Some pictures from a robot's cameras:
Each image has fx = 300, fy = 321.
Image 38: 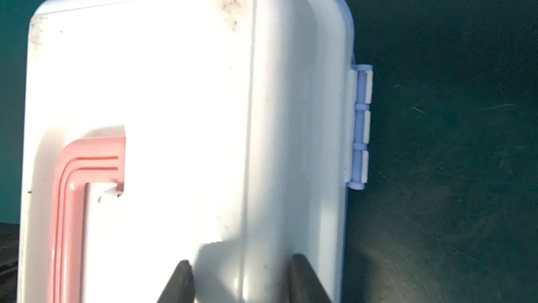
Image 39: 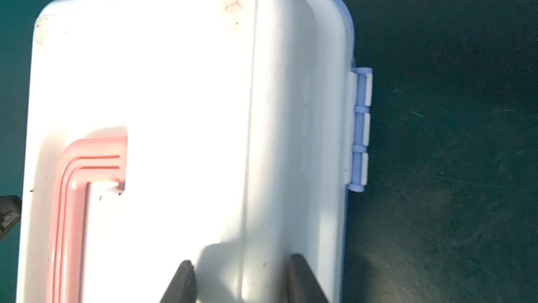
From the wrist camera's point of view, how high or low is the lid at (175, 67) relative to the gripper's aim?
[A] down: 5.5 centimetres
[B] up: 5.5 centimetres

[B]

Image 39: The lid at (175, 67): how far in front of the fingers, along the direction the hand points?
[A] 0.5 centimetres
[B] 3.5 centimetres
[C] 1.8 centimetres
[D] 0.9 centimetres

[B]

